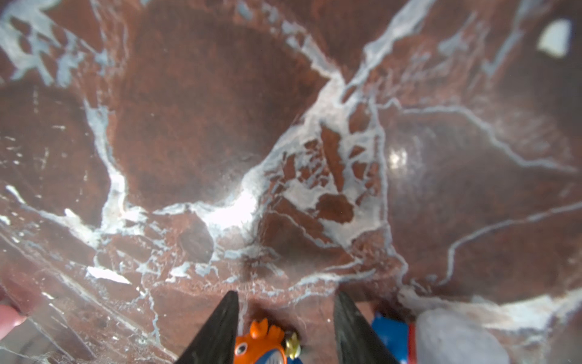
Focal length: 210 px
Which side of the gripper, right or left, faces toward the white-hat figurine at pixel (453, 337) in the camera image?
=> Right
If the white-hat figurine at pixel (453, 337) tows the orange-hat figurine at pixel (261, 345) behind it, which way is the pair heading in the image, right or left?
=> Right
